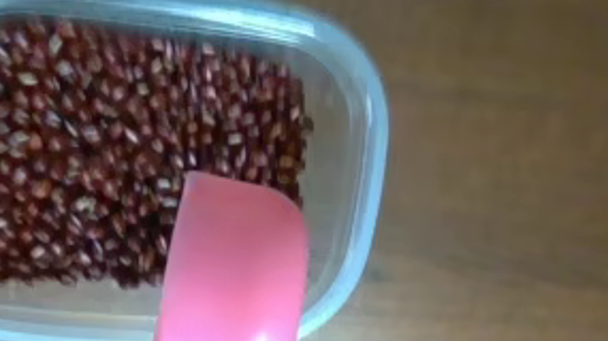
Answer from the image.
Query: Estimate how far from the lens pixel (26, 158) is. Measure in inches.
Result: 8.7 in
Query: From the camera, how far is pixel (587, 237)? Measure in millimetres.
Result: 376 mm
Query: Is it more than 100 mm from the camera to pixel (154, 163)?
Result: yes
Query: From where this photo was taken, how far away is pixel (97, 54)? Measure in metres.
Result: 0.228 m
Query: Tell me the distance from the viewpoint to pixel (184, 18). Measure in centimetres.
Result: 21.8 cm
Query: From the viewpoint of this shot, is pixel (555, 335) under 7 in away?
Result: no
